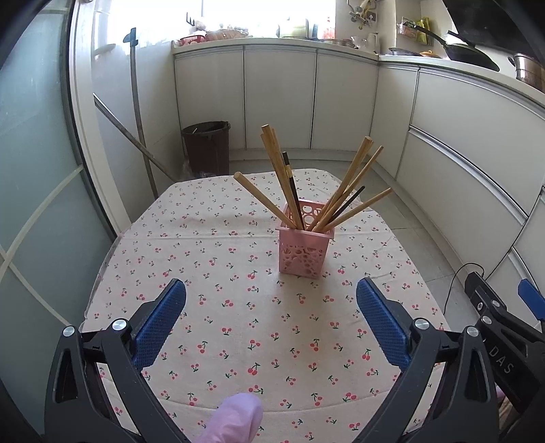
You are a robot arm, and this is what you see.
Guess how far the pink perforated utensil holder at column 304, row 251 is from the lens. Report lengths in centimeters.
29.4 centimeters
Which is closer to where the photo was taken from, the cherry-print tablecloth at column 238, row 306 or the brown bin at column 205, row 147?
The cherry-print tablecloth
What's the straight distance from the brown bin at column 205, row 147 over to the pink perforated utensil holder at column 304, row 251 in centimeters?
82.8 centimeters
